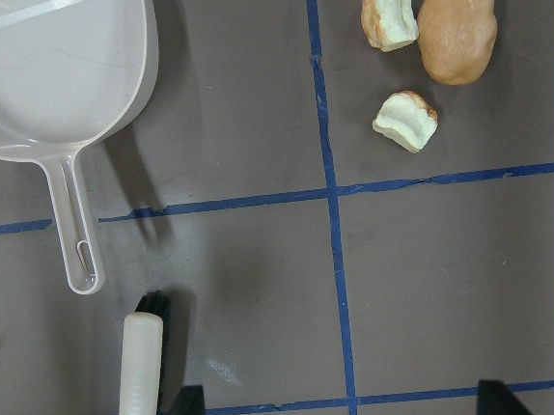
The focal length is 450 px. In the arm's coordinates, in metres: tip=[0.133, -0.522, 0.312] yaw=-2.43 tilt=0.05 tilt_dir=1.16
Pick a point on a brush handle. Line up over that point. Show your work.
Brush handle: at (142, 345)
Spot straight below the gripper: (328, 247)
Gap right in the picture ≈ -0.184 m
Gap up in the picture ≈ -0.087 m
Picture right, in the arm's axes = (cos(yaw), sin(yaw)) = (cos(-2.43), sin(-2.43)) = (-0.757, -0.653)
Picture up, in the arm's axes = (-sin(yaw), cos(yaw)) = (0.653, -0.757)
Move = gap right × picture right + gap up × picture up = -0.184 × (-0.757, -0.653) + (-0.087) × (0.653, -0.757) = (0.082, 0.186) m
New position = tip + move = (0.133, -0.522) + (0.082, 0.186) = (0.215, -0.336) m
Length of the move = √(0.082² + 0.186²) = 0.203 m
Already lined up (within 0.02 m)? 0.203 ≥ 0.02, so no
